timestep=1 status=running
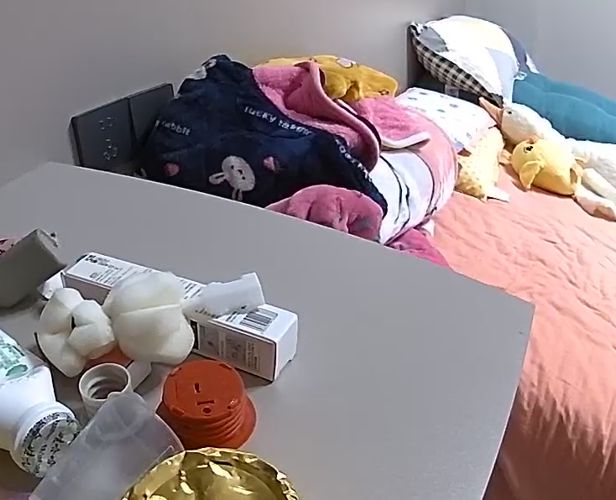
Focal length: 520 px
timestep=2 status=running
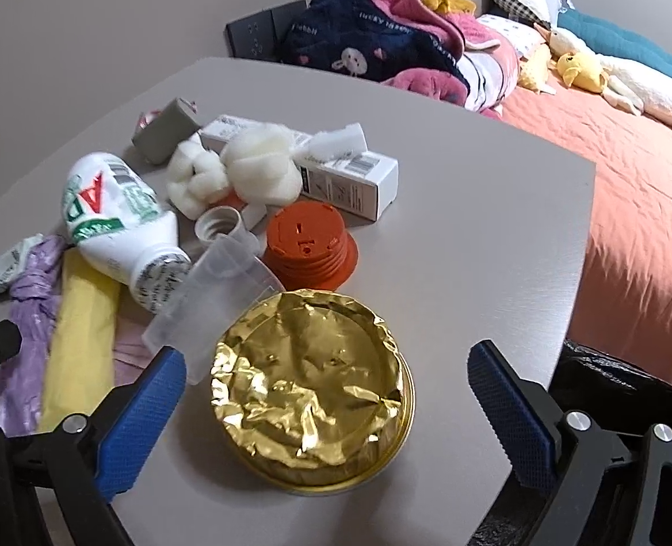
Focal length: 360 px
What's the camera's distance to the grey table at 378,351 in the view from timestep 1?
~0.287 meters
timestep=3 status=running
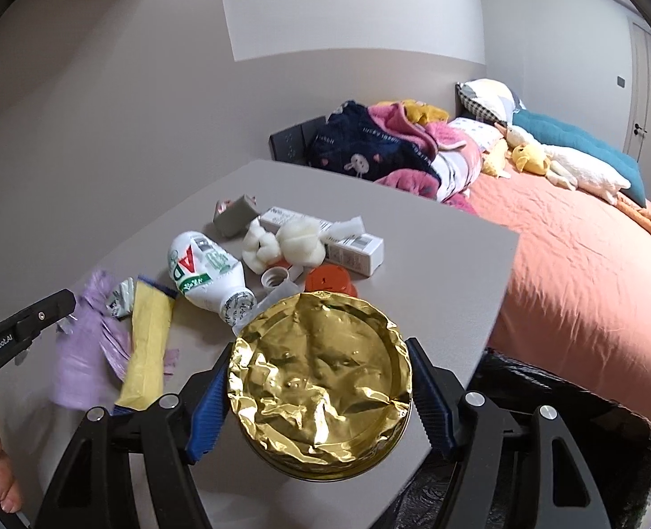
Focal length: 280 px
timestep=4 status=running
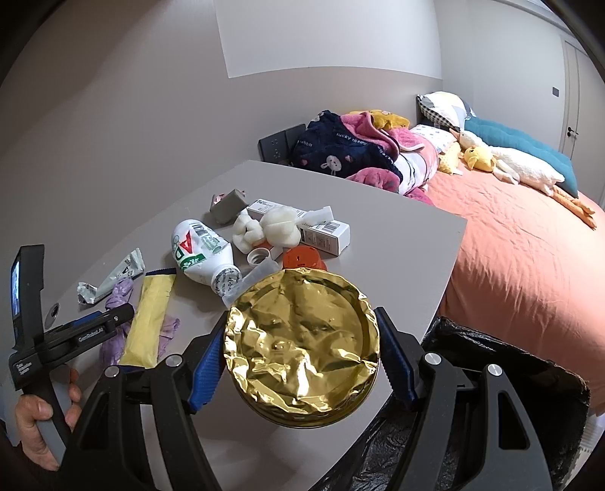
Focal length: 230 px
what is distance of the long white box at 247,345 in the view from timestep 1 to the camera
~0.251 meters
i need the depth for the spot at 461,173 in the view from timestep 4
~0.936 meters
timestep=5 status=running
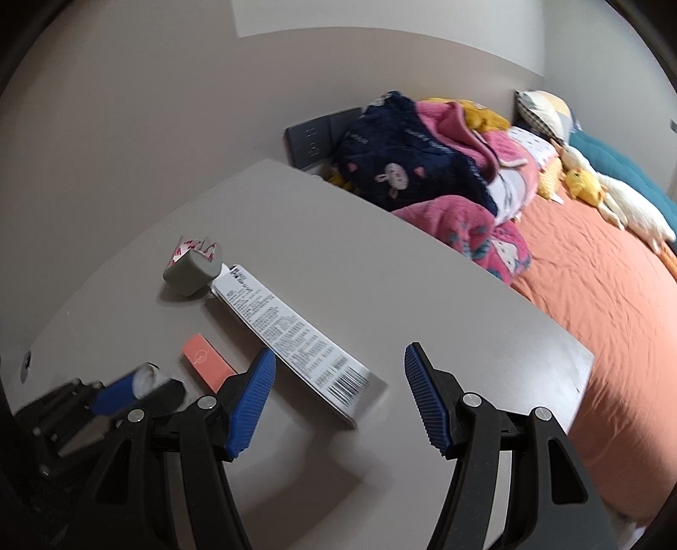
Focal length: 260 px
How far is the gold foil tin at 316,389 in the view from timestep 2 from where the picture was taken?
~0.115 meters
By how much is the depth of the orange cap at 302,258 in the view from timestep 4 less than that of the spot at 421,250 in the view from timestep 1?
0.539 meters
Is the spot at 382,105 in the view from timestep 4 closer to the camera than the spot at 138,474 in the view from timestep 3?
No
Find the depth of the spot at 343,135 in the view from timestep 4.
~0.524 meters
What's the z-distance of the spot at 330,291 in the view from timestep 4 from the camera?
~0.102 meters
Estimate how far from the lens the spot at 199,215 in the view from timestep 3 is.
~0.390 meters
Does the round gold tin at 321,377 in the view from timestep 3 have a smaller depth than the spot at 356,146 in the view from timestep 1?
Yes
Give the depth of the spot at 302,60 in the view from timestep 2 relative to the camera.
~0.455 meters
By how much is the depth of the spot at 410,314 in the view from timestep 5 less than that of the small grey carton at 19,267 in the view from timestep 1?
0.102 meters
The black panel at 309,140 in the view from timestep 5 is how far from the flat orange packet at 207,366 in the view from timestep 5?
~0.405 meters
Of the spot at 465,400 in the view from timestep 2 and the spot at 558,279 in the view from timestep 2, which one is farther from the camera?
The spot at 558,279 in the view from timestep 2
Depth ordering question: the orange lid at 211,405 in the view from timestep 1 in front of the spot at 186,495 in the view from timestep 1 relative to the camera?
No
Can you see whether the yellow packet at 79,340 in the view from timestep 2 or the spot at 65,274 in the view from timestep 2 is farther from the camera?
The spot at 65,274 in the view from timestep 2
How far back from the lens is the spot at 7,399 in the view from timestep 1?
~0.182 meters
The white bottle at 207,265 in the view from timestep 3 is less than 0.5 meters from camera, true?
Yes
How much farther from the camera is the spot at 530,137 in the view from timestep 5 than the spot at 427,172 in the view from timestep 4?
0.164 meters
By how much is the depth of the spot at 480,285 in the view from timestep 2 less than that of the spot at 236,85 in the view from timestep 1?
0.440 meters
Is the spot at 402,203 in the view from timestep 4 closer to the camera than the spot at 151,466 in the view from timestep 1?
No
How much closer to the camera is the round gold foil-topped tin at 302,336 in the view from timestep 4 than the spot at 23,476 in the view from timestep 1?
0.096 meters
